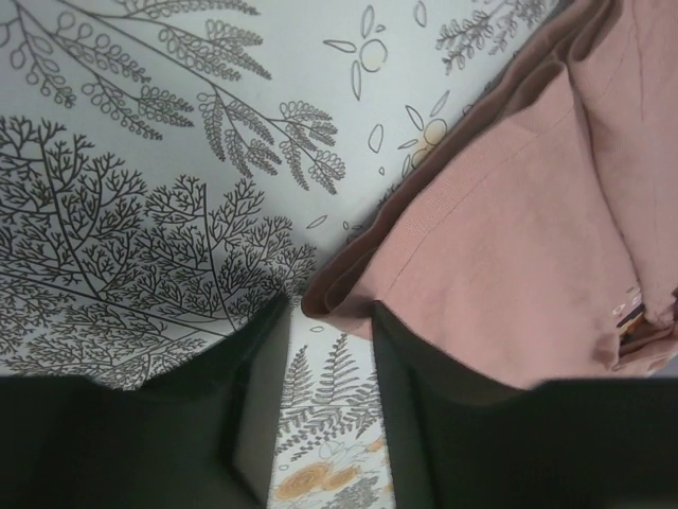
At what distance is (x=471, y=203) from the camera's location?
0.153 meters

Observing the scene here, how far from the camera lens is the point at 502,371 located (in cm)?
27.1

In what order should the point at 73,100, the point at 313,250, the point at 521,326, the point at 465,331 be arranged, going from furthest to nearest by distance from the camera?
the point at 521,326, the point at 465,331, the point at 313,250, the point at 73,100

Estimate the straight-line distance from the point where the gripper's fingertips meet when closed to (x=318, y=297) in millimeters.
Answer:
5

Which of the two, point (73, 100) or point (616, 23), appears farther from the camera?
point (616, 23)

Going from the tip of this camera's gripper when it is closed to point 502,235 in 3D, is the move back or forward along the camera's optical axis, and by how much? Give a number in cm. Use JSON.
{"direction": "forward", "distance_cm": 3.0}

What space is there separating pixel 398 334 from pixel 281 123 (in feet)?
0.205

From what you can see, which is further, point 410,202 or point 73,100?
point 410,202

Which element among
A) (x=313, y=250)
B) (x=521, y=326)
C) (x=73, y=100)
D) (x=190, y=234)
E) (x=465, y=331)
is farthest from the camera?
(x=521, y=326)

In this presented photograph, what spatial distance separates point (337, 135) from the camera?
0.385ft

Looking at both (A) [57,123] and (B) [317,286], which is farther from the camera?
(B) [317,286]

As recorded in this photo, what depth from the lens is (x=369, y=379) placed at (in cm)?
21.8

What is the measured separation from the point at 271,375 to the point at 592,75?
5.43 inches

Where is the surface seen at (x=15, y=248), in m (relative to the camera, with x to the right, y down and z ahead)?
(-0.074, -0.002, 0.096)

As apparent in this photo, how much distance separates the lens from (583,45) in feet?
0.414

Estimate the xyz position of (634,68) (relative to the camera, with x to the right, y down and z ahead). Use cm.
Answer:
(10.8, -6.8, 14.6)

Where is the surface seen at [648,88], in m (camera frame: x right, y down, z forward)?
(0.133, -0.071, 0.172)

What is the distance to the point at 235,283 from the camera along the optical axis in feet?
0.440

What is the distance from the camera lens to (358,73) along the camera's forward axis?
0.357 ft

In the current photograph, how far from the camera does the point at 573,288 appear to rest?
0.254 m

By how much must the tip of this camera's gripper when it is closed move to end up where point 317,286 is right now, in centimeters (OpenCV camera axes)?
(-0.3, -0.8, 0.0)

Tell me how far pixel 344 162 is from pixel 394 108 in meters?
0.021

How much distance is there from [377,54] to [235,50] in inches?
1.48

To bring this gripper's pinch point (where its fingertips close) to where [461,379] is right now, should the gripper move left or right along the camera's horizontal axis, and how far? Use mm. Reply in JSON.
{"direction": "right", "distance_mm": 26}

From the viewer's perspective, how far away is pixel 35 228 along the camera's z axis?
95 millimetres

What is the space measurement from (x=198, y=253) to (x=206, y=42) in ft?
0.185

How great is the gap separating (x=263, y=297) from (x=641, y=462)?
12.3 centimetres
